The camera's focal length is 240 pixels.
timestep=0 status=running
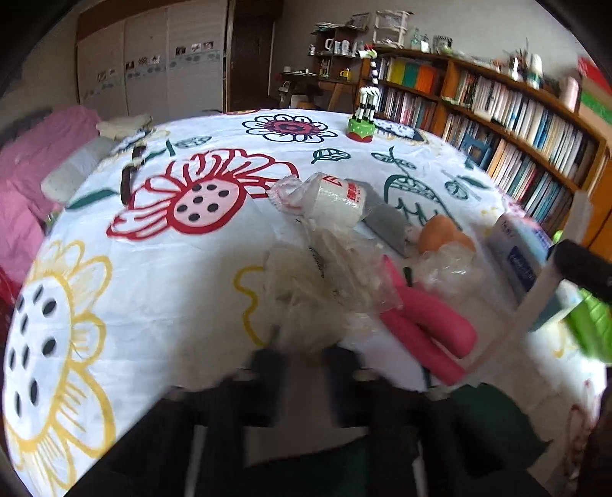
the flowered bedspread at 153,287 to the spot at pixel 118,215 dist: 114 millimeters.
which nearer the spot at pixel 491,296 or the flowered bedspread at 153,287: The flowered bedspread at 153,287.
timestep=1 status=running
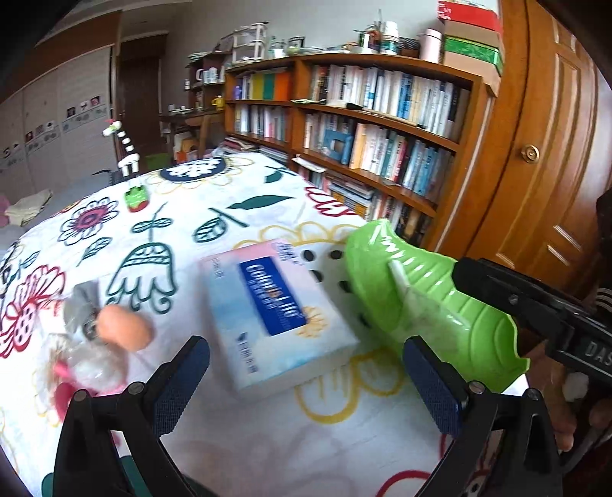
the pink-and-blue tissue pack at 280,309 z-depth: 164 millimeters.
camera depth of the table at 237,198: 367 millimeters.
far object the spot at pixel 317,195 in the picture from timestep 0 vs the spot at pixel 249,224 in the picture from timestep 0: The spot at pixel 249,224 in the picture from timestep 0.
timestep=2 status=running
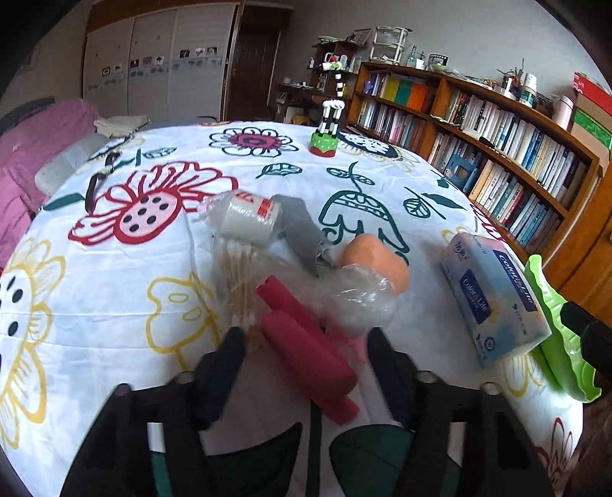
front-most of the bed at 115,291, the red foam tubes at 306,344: The red foam tubes.
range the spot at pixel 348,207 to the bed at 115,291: 241 millimeters.
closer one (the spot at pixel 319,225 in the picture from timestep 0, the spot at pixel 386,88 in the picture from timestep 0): The spot at pixel 319,225 in the picture from timestep 0.
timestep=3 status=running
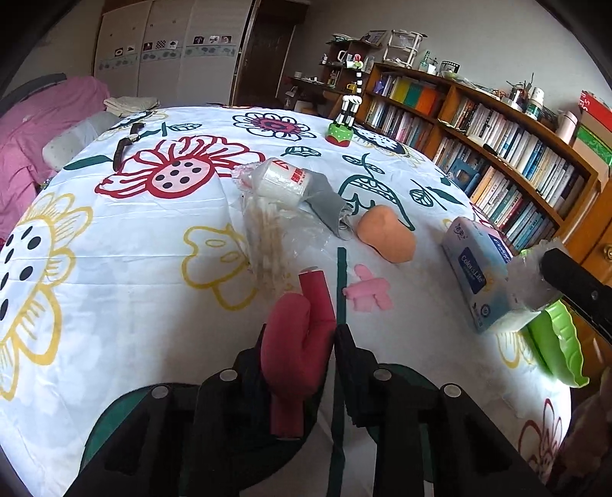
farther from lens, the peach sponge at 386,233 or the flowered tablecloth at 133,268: The peach sponge.
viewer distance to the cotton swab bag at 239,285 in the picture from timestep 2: 146 millimeters.
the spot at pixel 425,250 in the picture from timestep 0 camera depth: 171 millimeters.
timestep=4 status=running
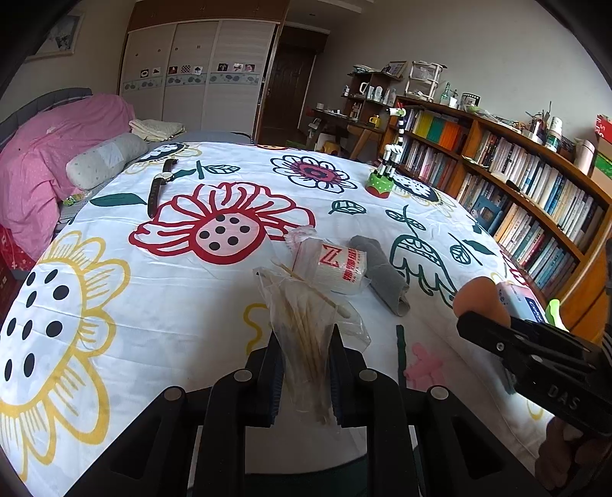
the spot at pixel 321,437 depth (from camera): 113 millimeters.
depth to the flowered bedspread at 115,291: 144 millimeters.
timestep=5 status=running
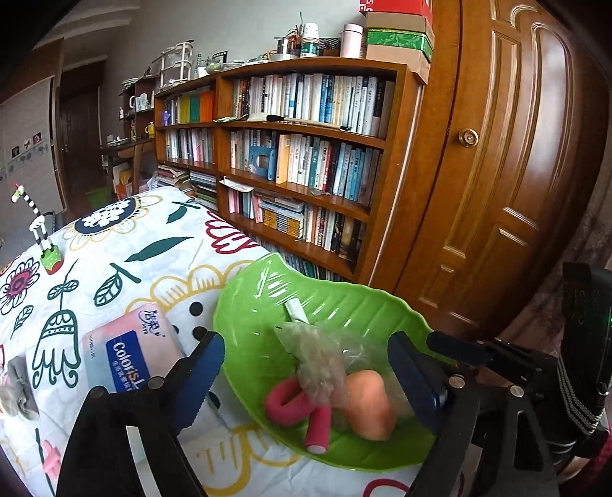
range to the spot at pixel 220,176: 1059 millimeters.
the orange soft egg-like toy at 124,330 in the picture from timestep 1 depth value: 151 millimeters.
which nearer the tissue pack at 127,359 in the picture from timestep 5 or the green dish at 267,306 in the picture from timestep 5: The tissue pack.
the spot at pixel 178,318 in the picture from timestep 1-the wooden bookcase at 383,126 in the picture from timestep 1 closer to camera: The spot at pixel 178,318 in the picture from timestep 1.
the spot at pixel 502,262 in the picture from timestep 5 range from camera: 724 millimeters.
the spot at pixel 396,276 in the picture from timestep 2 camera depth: 165 millimeters.
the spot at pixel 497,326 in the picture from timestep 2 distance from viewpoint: 137 millimeters.
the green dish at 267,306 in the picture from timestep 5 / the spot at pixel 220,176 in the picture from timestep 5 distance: 1043 millimeters.
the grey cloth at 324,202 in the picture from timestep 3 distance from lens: 202 millimeters.
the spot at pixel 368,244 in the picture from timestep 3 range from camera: 209 millimeters.
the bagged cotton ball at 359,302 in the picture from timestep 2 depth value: 122 millimeters.
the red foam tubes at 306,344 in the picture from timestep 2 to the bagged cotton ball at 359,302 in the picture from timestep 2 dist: 36 millimeters.
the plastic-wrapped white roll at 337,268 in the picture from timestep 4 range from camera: 177 millimeters.
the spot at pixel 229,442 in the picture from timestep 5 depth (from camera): 140 millimeters.
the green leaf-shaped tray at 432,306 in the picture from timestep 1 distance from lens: 238 millimeters.
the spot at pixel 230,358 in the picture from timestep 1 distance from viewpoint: 137 millimeters.
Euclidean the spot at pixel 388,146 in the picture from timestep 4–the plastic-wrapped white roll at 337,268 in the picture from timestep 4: 278 millimeters.
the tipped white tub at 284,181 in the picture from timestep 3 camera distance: 183 millimeters.
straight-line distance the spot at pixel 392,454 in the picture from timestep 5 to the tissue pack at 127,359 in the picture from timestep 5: 204 millimeters.
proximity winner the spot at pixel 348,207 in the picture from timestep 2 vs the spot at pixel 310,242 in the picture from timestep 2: The spot at pixel 310,242 in the picture from timestep 2.
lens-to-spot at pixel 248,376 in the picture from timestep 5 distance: 167 millimeters.
